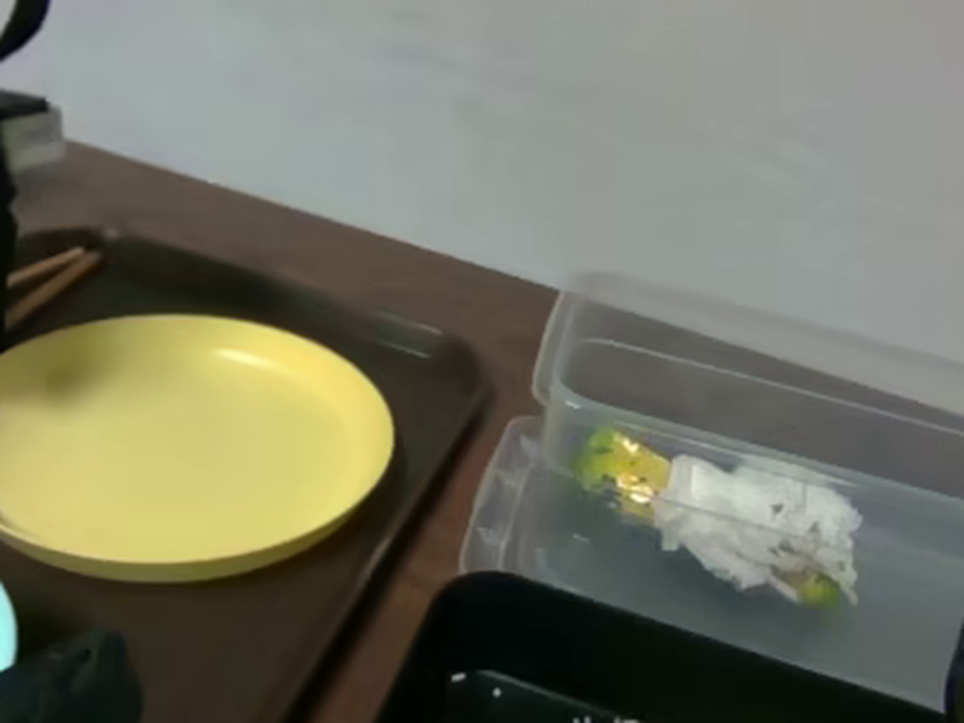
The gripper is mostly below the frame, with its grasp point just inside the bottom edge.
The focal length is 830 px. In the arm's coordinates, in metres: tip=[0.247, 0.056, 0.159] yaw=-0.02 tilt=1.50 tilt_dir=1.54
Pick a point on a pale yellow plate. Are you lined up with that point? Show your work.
Pale yellow plate: pixel (163, 445)
Going straight down, the gripper lands: below the image
Error right in the image ≈ -0.141 m
Error up in the image ≈ 0.248 m
Image right, in the arm's axes = (cos(yaw), sin(yaw)) = (cos(-0.02), sin(-0.02)) = (1.000, -0.020)
Image up, in the arm's axes = (-sin(yaw), cos(yaw)) = (0.020, 1.000)
Move = error right × image right + error up × image up = -0.141 × (1.000, -0.020) + 0.248 × (0.020, 1.000) = (-0.136, 0.251) m
Target = tip + move = (0.247, 0.056) + (-0.136, 0.251) = (0.111, 0.307) m
Distance to move = √((-0.136)² + 0.251²) = 0.285 m
Lined up (within 0.02 m)? 0.285 ≥ 0.02, so no
